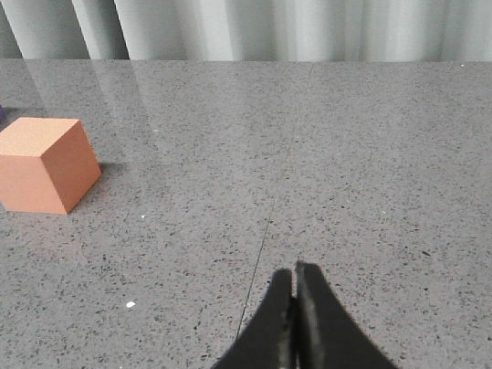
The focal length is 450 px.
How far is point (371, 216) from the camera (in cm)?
37.0
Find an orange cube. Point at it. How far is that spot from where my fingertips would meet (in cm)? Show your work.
Where the fingertips would meet: pixel (300, 301), depth ≈ 11.7 cm
Orange cube: pixel (45, 163), depth ≈ 36.3 cm
Forward = object depth - fingertip depth = 36.3 - 11.7 = 24.6 cm
Right of the fingertips ≈ -19.8 cm
Down from the fingertips ≈ -4.4 cm
Distance = √(forward² + right² + down²) = √(24.6² + (-19.8)² + (-4.4)²) = 31.9 cm
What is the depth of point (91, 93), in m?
0.587
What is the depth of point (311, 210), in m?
0.379
